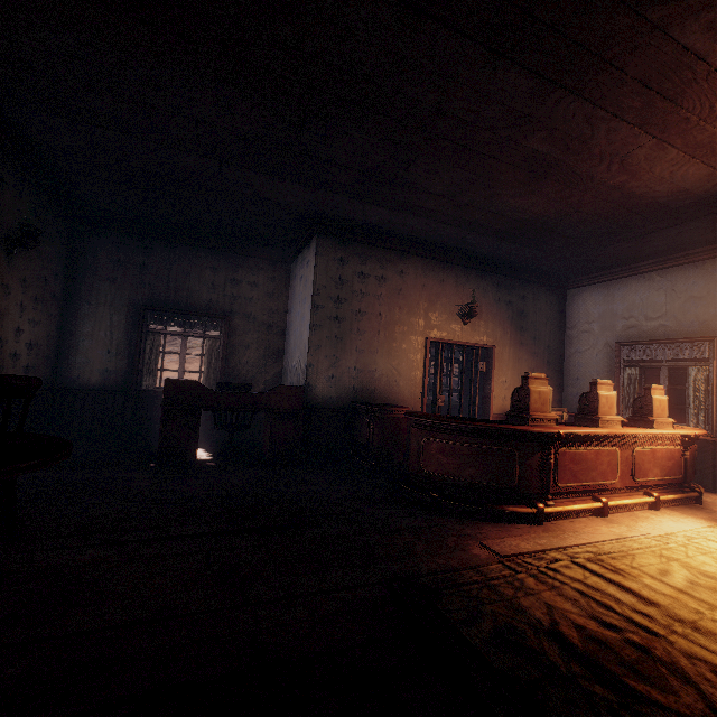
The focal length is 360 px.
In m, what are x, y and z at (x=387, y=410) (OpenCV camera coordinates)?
(0.44, 0.80, 5.49)

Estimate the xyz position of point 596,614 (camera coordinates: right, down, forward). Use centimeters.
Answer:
(146, 157, 220)

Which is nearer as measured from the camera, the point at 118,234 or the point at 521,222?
the point at 521,222

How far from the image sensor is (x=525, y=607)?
2215 millimetres

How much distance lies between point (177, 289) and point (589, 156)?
678 centimetres

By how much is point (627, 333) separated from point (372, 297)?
5066 mm

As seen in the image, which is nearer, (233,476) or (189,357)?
(233,476)

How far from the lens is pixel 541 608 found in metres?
2.21

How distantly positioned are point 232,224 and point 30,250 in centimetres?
283

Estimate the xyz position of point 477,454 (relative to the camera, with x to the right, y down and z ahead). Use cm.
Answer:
(130, 104, 390)

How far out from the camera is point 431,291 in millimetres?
6832

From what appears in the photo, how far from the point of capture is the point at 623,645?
6.35ft

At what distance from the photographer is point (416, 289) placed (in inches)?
264

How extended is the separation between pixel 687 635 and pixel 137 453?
20.8 ft

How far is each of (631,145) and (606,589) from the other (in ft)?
13.4

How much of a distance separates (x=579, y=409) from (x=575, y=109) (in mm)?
3441

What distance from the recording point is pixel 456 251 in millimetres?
6891

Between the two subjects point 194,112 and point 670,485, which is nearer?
point 194,112

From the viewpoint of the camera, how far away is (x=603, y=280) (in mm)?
7418

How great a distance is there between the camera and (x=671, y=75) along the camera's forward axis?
9.34ft

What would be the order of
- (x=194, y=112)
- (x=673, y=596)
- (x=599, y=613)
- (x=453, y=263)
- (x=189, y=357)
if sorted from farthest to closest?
(x=189, y=357) > (x=453, y=263) > (x=194, y=112) > (x=673, y=596) > (x=599, y=613)

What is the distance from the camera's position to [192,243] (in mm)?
6961

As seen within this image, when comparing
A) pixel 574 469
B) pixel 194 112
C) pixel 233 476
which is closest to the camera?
pixel 194 112
